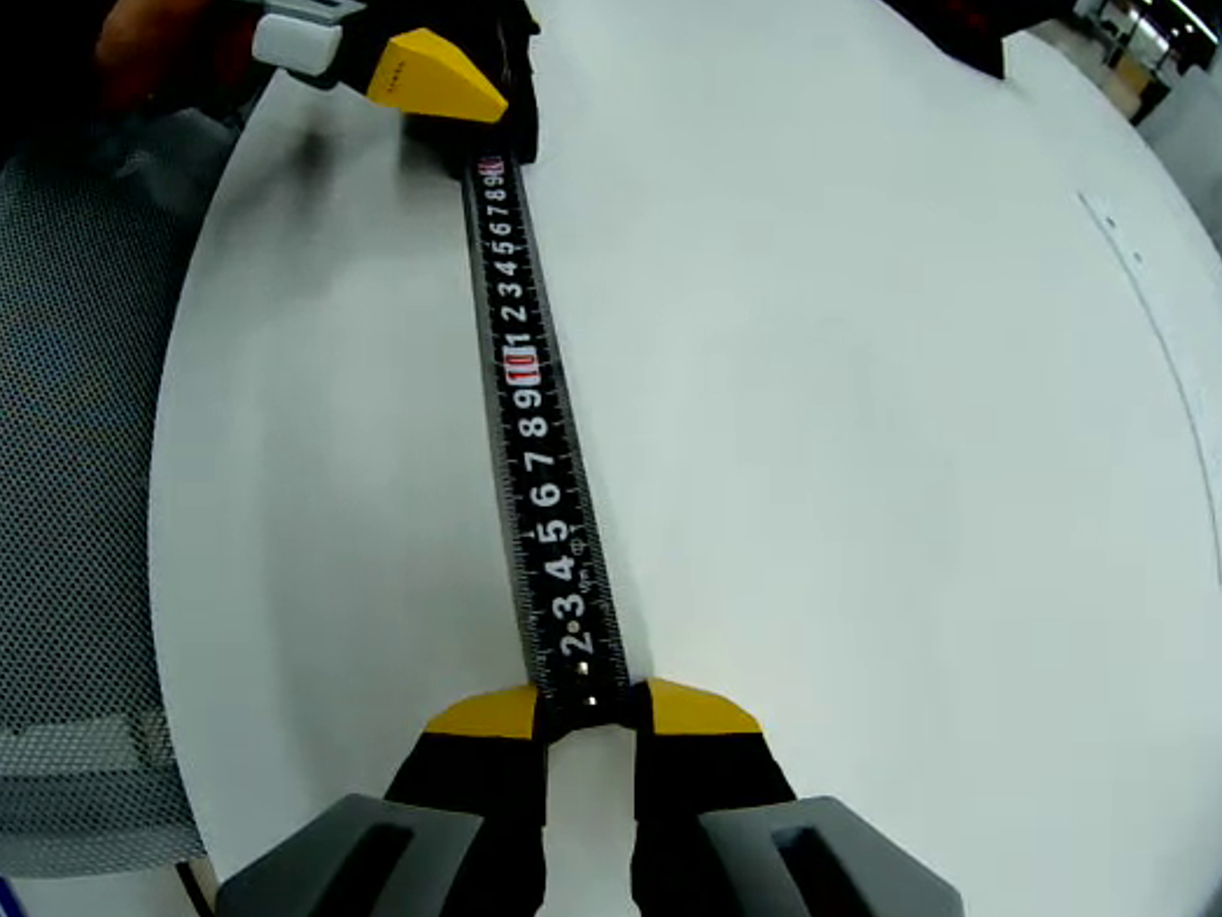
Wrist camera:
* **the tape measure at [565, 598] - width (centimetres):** 2
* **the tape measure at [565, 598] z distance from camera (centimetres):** 11
